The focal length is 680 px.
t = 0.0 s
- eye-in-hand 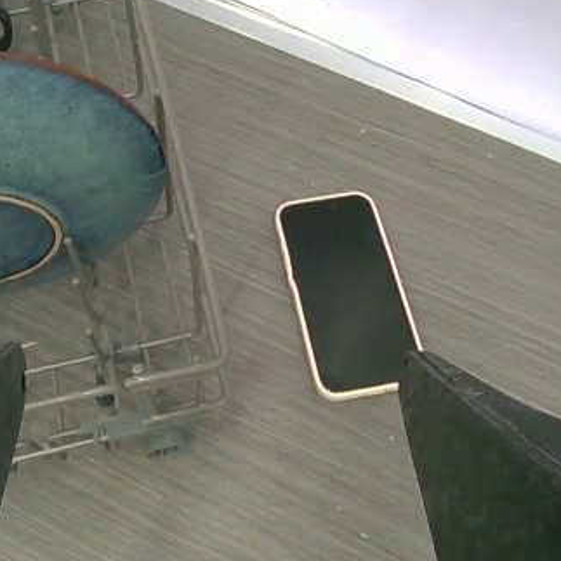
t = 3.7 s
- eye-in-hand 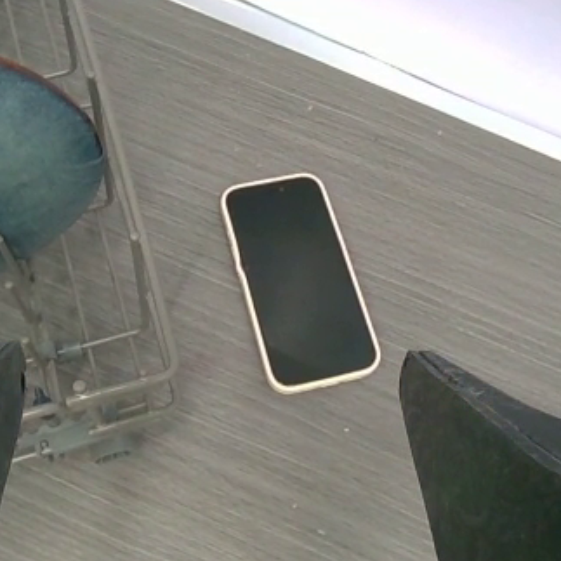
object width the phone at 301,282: 7.8 centimetres.
